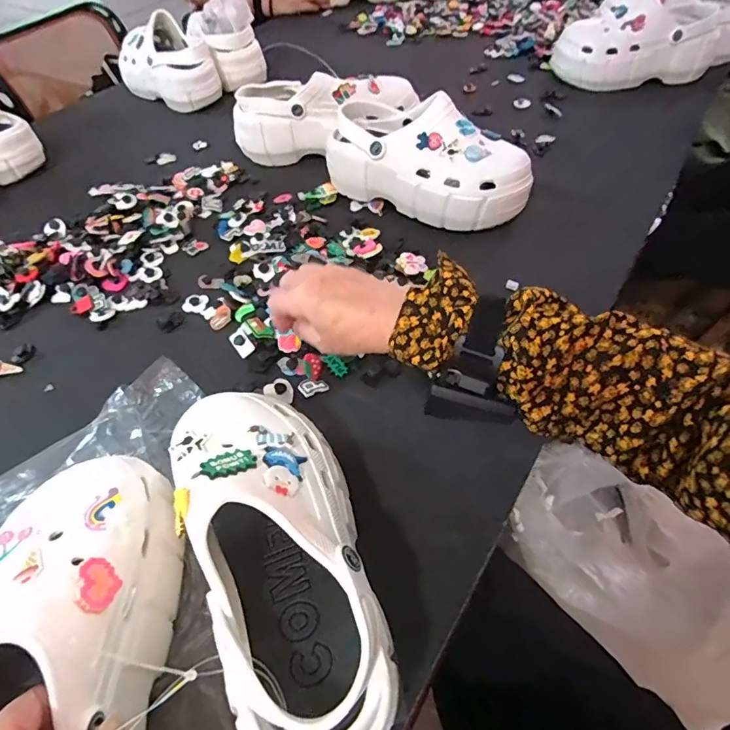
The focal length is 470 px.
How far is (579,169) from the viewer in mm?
662

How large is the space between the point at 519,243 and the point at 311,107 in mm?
340

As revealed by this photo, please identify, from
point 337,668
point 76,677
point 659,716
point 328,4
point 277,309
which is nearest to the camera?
point 76,677

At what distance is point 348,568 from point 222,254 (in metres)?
0.43

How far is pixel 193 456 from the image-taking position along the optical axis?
299mm

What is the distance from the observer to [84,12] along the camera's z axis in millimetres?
1360

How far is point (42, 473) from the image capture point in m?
0.39

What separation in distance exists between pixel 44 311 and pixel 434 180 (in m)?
0.46

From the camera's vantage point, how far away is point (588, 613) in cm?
70.6

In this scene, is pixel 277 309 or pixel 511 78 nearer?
pixel 277 309

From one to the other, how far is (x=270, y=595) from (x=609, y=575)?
696 mm

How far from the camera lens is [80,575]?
24.4 centimetres

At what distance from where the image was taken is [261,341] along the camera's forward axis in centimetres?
46.6

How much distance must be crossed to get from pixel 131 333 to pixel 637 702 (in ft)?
2.16

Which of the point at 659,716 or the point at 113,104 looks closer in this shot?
the point at 659,716

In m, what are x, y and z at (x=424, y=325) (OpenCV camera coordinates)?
(0.042, -0.028, 0.334)

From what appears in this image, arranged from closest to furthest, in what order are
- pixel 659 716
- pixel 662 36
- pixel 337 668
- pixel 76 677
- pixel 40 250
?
pixel 76 677 < pixel 337 668 < pixel 659 716 < pixel 40 250 < pixel 662 36

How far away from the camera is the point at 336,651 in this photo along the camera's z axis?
257 millimetres

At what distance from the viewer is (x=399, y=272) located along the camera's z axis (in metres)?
0.52

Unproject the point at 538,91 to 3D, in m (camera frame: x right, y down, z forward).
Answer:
(0.303, -0.479, 0.817)

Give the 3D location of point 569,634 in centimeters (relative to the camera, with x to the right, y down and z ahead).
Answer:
(24.0, 31.6, 54.7)

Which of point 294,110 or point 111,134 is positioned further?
point 111,134

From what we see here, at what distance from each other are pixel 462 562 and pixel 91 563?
9.46 inches
